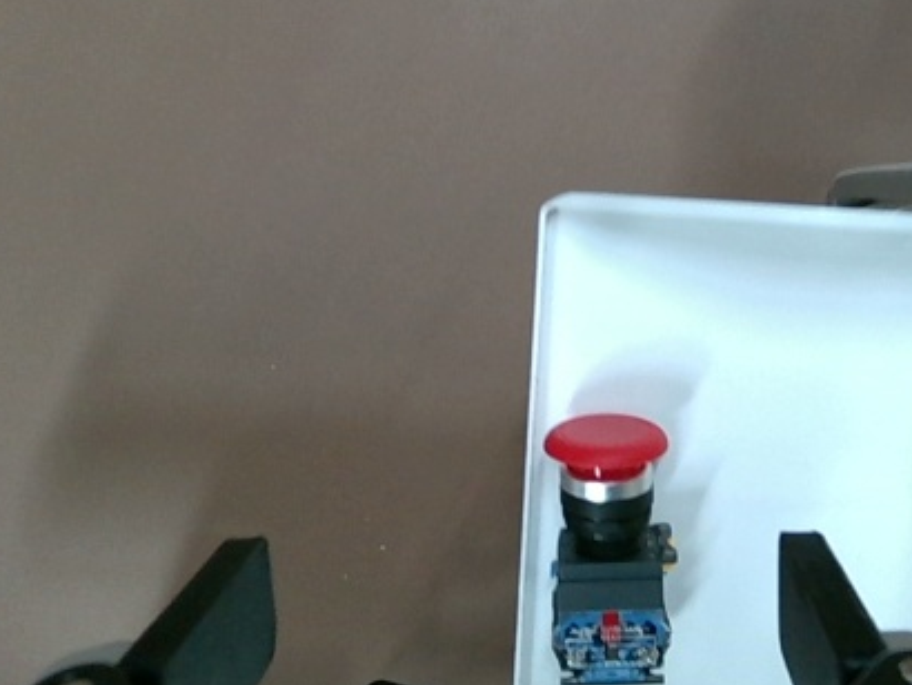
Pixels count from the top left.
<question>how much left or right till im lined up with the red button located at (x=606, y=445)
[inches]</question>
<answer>0.7 inches right</answer>
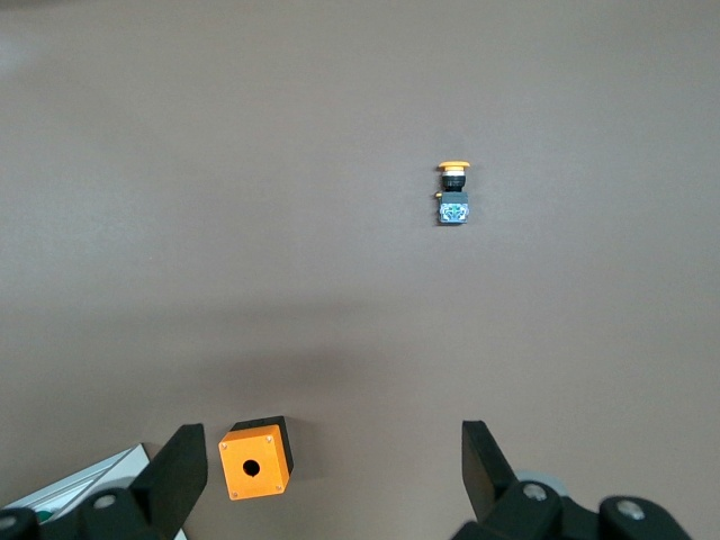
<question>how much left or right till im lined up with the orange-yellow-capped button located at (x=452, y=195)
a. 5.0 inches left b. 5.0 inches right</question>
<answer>b</answer>
